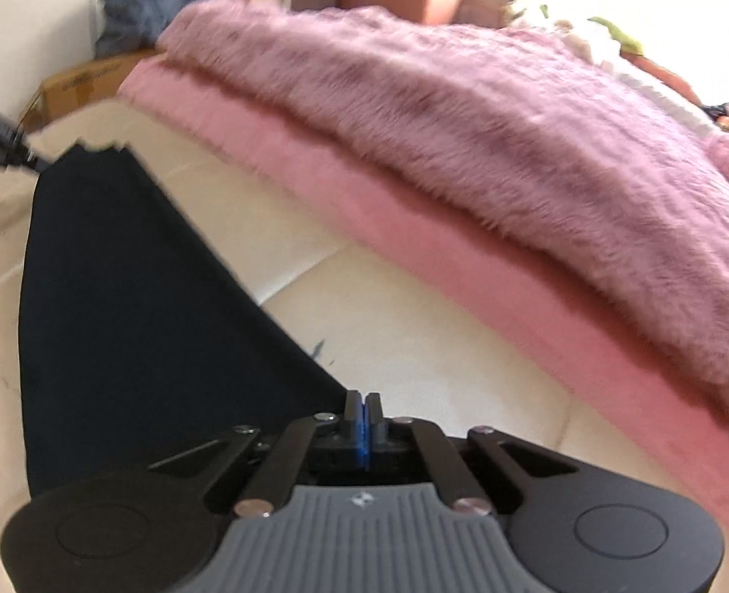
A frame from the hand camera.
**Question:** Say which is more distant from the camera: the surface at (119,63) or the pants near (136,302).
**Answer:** surface at (119,63)

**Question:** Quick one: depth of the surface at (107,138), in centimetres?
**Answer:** 38.1

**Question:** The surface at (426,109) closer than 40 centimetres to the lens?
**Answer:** Yep.

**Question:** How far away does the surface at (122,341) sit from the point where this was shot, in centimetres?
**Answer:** 19.0

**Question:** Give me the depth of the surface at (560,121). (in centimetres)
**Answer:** 26.3

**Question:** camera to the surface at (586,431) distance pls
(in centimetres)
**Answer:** 19.8

